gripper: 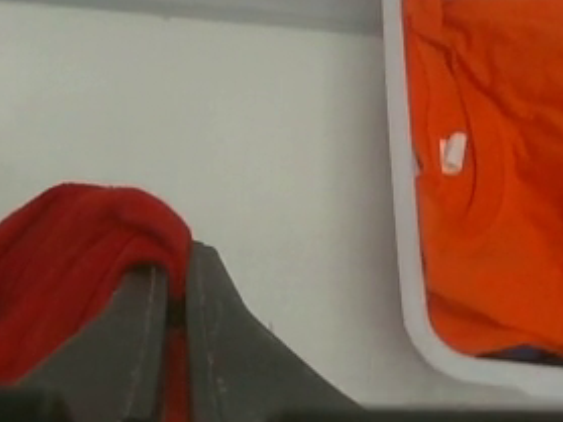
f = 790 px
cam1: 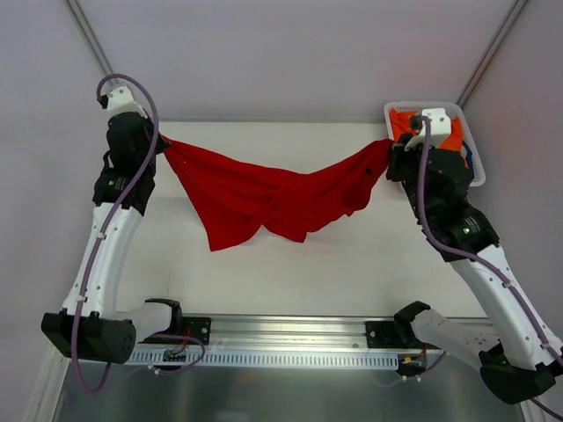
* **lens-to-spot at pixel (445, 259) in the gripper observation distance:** 491 mm
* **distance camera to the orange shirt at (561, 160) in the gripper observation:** 552 mm
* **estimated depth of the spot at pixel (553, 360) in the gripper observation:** 507 mm
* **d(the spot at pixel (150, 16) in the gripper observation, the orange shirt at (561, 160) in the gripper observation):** 363 mm
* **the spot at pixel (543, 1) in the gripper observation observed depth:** 614 mm
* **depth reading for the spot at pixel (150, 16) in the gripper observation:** 693 mm
